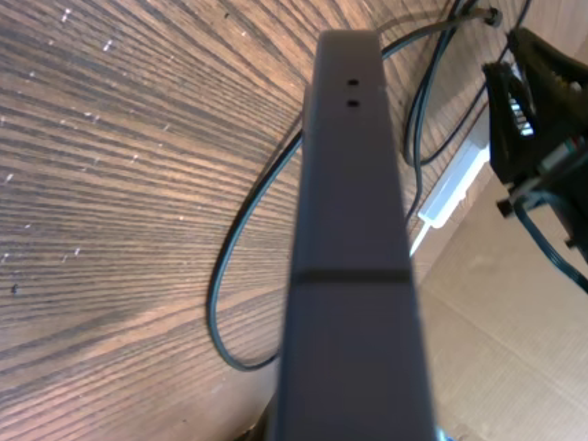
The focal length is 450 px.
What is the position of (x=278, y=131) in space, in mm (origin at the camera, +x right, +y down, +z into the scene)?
(-7, -41, 206)

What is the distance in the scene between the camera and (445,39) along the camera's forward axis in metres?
0.277

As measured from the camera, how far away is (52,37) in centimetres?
11.4

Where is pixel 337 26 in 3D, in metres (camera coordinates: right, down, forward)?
(0.019, -0.085, 0.194)

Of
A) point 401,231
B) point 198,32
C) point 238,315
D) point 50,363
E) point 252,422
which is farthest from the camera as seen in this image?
point 252,422

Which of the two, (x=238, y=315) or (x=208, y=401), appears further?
(x=208, y=401)

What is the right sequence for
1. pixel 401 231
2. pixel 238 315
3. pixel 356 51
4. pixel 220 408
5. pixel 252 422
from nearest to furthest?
pixel 401 231
pixel 356 51
pixel 238 315
pixel 220 408
pixel 252 422

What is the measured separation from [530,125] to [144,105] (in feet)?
0.789

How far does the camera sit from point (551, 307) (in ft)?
2.532

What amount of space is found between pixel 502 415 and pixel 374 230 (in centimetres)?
90.6

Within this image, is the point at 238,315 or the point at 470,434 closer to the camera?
the point at 238,315

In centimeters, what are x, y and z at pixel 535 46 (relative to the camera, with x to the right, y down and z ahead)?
(15.3, -11.1, 26.8)

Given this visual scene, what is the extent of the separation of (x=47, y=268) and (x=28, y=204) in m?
0.028

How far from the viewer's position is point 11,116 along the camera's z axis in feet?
0.388

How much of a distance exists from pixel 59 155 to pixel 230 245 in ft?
0.347

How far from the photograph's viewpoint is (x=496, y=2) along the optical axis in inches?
12.46

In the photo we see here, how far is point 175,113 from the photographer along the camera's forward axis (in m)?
0.156

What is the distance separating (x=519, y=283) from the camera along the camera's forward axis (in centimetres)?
80.1

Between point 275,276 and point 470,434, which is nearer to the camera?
point 275,276

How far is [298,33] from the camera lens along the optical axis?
0.178 meters

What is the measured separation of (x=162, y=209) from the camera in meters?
0.179

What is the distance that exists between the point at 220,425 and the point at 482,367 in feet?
2.018

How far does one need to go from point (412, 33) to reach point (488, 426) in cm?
81.3
